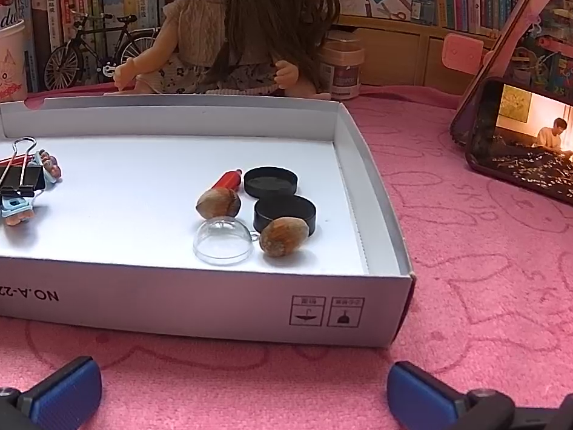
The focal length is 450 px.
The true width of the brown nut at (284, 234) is 24 mm.
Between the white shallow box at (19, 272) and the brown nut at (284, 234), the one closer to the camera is the white shallow box.
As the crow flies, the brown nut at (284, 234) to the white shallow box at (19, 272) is 120 mm.
